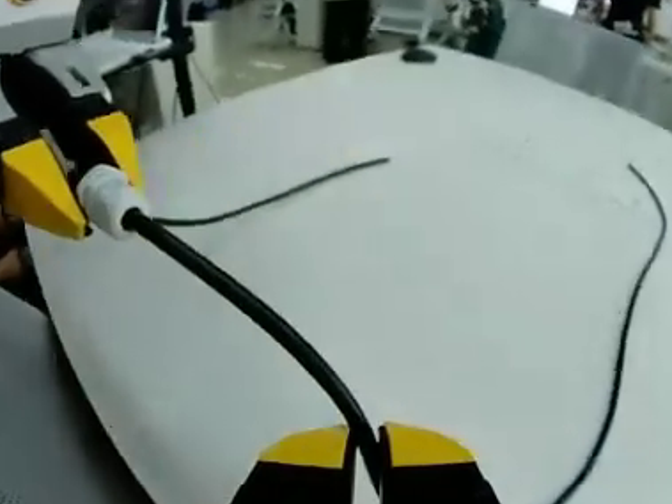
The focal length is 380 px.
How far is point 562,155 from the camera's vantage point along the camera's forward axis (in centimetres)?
50.9

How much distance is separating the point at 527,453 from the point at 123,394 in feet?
0.950

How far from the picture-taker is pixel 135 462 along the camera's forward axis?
198mm

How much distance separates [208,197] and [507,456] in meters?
0.395

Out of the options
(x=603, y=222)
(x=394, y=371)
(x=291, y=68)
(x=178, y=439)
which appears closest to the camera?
(x=178, y=439)

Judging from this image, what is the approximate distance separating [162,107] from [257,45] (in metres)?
2.791

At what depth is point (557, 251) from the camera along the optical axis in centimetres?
34.2

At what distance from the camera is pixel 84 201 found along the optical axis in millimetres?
127

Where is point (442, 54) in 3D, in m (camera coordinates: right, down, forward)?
(0.320, -0.605, 1.000)

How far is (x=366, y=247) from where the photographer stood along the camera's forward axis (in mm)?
353

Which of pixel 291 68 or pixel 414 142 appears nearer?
pixel 414 142

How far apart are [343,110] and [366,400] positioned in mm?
503

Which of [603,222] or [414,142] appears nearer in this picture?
[603,222]

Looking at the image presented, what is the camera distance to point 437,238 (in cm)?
36.1

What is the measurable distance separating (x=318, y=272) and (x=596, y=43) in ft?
3.574

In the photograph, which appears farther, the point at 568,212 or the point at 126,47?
the point at 126,47

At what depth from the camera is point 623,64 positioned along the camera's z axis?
75.1 cm

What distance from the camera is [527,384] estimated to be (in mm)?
237

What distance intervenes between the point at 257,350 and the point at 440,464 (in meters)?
0.211

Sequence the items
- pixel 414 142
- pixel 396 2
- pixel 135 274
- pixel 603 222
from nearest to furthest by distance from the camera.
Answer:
pixel 135 274 < pixel 603 222 < pixel 414 142 < pixel 396 2

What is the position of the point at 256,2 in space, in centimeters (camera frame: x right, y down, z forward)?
(-118.5, -354.2, 441.8)

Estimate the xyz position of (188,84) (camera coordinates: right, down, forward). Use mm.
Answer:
(-322, -359, 710)

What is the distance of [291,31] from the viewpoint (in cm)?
378.7
